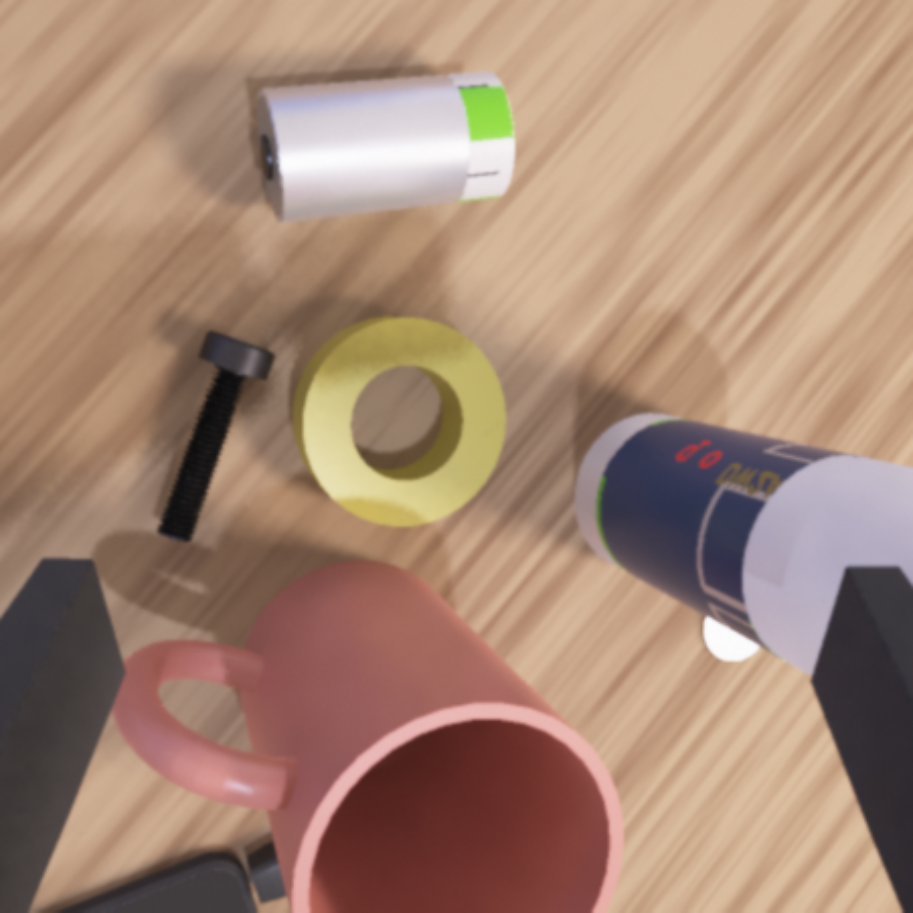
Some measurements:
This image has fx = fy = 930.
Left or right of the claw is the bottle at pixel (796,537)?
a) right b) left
a)
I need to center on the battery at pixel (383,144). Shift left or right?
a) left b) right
a)
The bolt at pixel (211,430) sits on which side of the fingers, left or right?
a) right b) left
b)
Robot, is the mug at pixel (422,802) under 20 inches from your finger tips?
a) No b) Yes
b)
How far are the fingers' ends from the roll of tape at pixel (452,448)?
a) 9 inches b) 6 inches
b)
